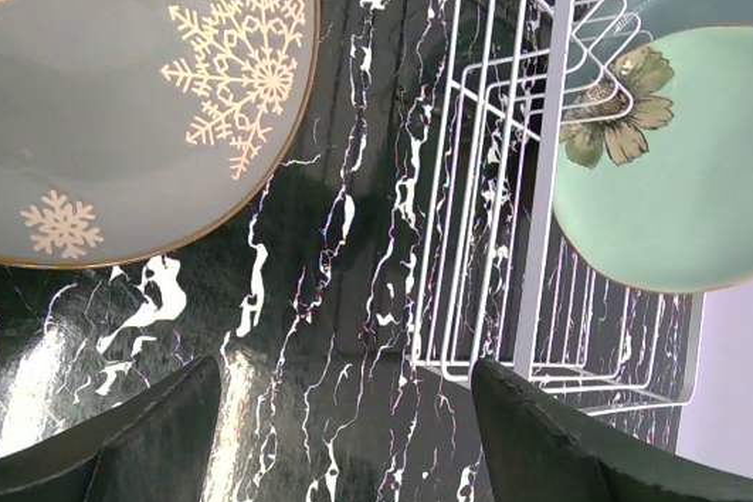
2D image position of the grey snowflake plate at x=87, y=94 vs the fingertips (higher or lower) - higher
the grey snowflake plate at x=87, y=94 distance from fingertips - 14.7 cm
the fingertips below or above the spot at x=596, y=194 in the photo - below
